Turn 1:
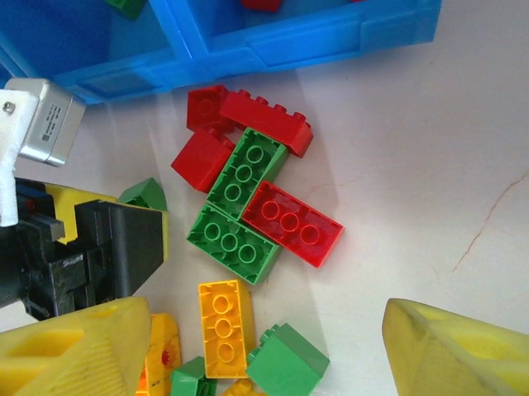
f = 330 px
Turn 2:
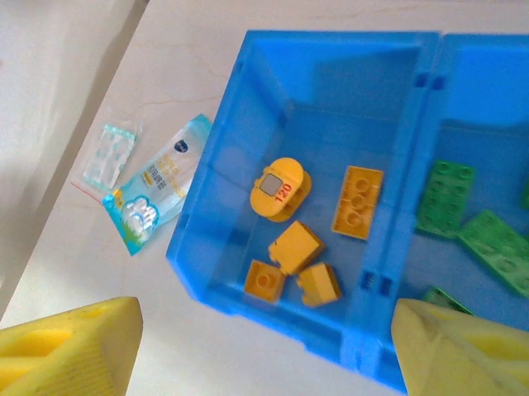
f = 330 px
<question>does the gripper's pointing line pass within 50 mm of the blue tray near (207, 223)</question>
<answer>nope</answer>
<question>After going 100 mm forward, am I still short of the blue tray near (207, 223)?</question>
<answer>yep</answer>
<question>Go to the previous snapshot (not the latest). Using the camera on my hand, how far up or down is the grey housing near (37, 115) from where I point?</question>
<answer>36 mm up</answer>
